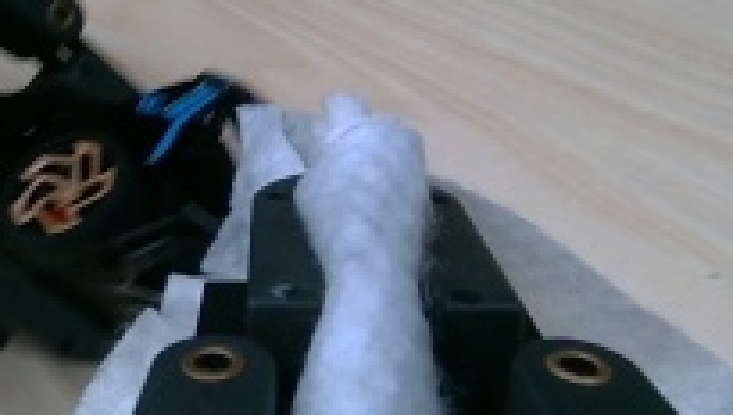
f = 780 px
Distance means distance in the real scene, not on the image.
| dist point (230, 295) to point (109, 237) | 51 mm. |
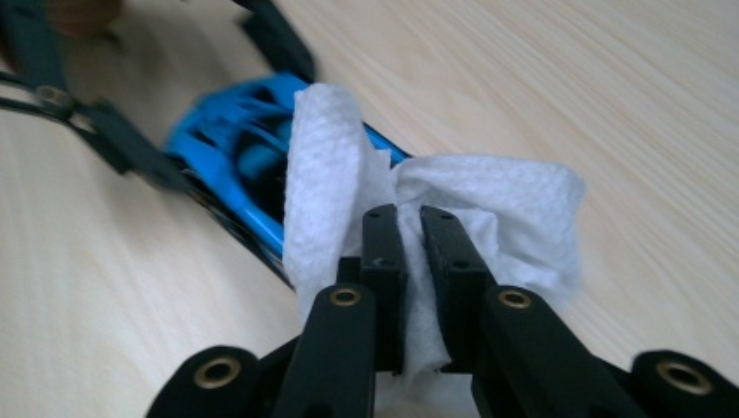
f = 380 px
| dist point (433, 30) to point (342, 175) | 167 mm. |
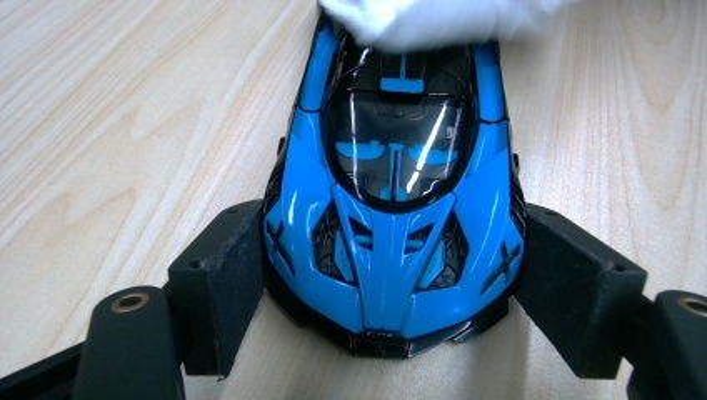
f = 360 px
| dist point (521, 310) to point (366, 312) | 51 mm. |
